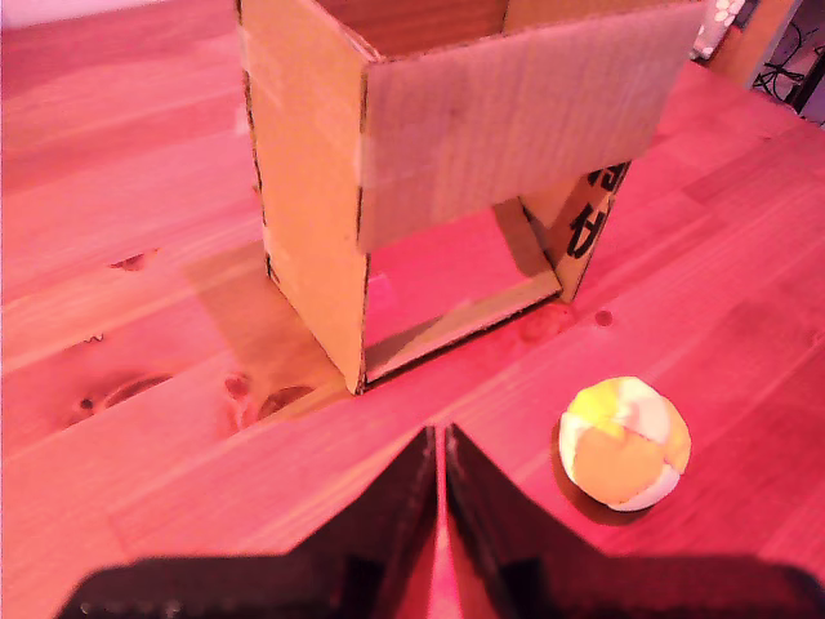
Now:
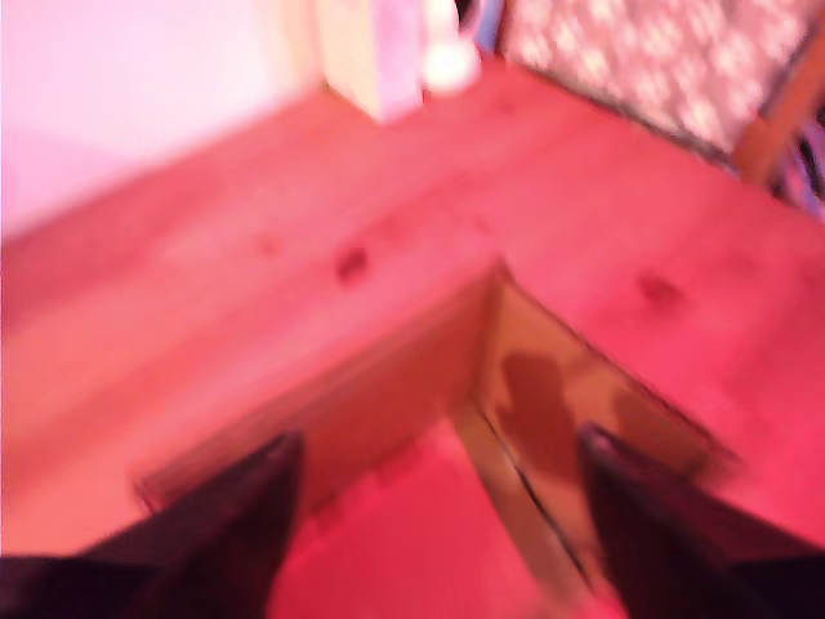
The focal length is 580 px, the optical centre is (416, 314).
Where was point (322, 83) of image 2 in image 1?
out of view
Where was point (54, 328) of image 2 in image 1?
[109, 77]
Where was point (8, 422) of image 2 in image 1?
[61, 127]
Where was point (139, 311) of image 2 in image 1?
[186, 78]
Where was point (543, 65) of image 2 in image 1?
out of view
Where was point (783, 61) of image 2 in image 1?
out of view
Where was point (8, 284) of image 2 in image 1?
[70, 47]
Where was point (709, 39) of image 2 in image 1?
out of view
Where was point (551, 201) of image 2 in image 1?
hidden
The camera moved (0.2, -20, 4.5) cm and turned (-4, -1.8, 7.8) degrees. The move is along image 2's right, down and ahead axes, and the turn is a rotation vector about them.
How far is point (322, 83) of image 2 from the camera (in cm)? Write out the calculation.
Match in image 1: out of view, so can't triangulate
Estimated depth ~ 60.9 cm
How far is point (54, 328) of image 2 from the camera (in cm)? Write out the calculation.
Match in image 1: (109, 77)
Lens distortion: small
Corrected for the turn = (109, 77) rotated by (4, 1.8, -7.8) degrees = (91, 77)
Shift in y = 77 - 328 = -251 px
Pixels from centre = 77 - 314 = -237 px
Depth = (focal length * move down - pixels from centre * move ahead) / shift = (580 * (-20) - (-237) * 4.5) / (-251) = (-11600 - (-1066.5)) / (-251) = -10533.5 / (-251) = 42.0 cm
